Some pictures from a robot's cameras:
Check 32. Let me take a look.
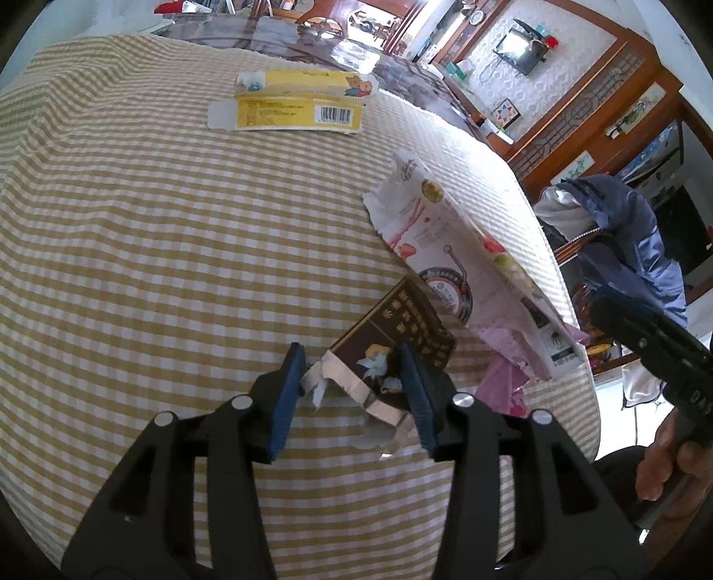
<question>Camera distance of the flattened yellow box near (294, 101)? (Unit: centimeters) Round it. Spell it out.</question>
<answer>Eighteen centimetres</answer>
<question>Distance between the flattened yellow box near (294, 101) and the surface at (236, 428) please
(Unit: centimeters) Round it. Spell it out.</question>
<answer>Twenty-two centimetres</answer>
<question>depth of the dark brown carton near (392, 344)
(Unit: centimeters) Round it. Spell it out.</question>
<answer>Twelve centimetres</answer>
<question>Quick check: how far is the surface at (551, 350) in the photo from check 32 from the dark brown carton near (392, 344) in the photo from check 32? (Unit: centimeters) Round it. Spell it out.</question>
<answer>Nine centimetres</answer>
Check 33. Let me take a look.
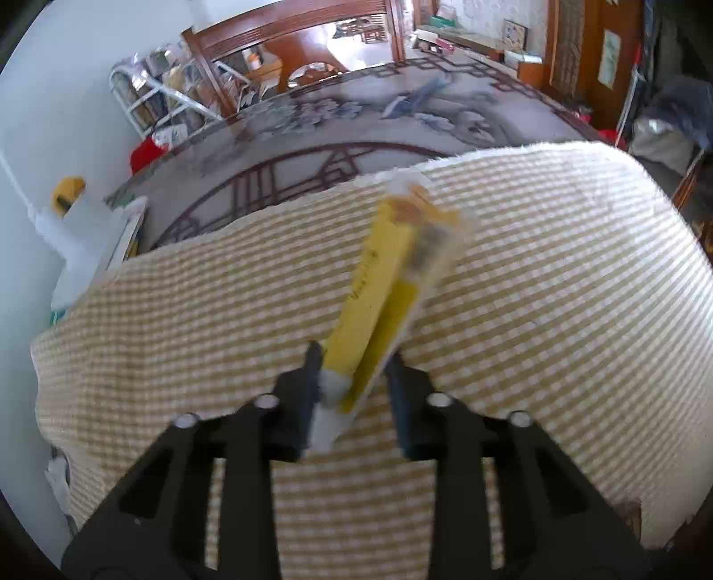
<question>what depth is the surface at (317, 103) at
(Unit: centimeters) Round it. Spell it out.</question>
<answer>Thirty-four centimetres</answer>
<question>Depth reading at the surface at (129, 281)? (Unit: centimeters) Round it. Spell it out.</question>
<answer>Twenty centimetres</answer>
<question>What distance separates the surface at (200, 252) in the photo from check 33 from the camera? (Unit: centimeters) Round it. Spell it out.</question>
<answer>Twenty-two centimetres</answer>
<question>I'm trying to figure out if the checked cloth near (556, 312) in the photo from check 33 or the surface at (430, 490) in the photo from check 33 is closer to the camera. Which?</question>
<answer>The surface at (430, 490) in the photo from check 33</answer>
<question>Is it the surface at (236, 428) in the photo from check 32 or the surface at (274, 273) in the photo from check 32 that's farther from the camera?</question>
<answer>The surface at (274, 273) in the photo from check 32</answer>
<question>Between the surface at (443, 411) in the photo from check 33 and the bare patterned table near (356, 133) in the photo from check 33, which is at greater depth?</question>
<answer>The bare patterned table near (356, 133) in the photo from check 33</answer>
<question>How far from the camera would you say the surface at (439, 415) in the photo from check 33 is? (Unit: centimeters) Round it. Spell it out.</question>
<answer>Seven centimetres</answer>
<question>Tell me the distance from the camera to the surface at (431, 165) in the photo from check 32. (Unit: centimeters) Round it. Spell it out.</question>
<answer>Twenty-seven centimetres</answer>
